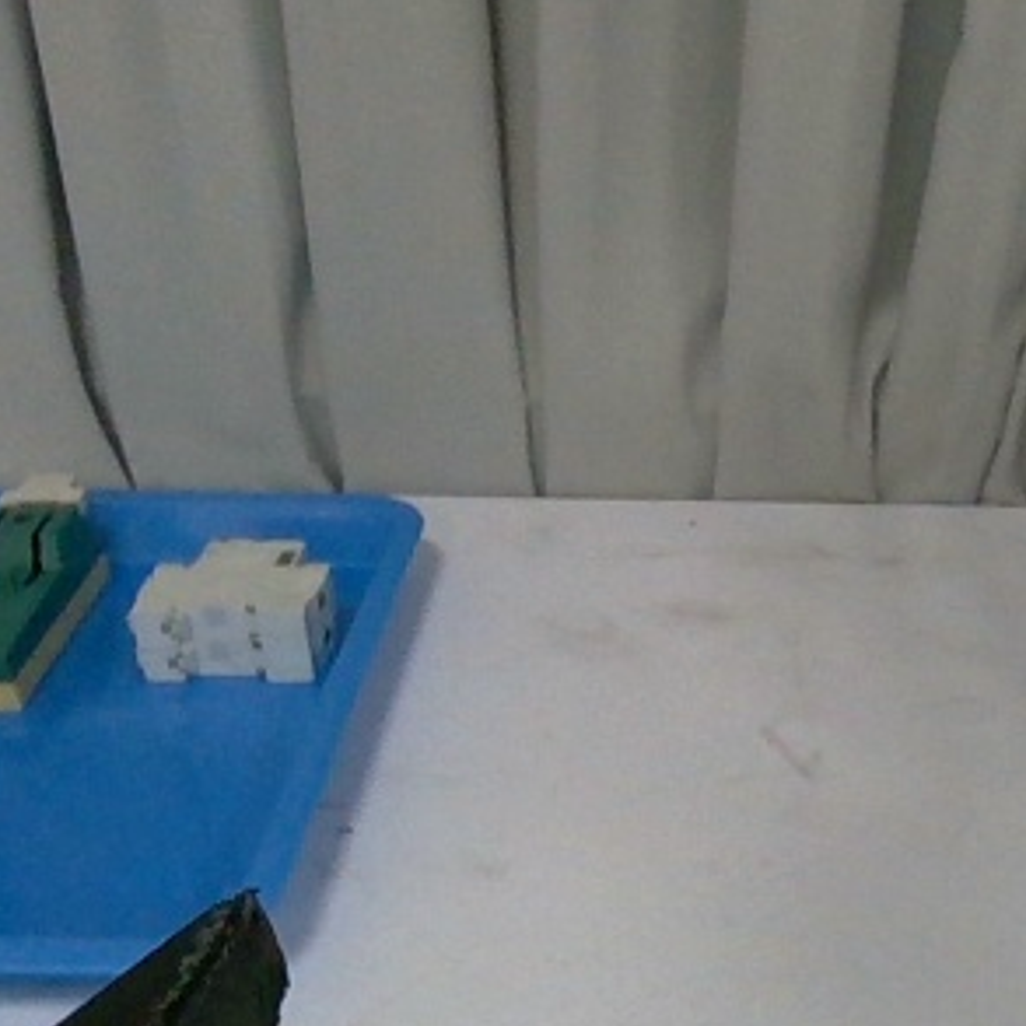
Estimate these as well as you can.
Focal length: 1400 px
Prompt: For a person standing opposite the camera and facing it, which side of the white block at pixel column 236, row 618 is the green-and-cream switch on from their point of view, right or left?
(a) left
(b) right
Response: b

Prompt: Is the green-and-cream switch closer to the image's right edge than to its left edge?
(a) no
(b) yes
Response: a

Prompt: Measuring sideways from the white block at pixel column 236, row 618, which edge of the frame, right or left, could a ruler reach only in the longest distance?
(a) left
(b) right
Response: b

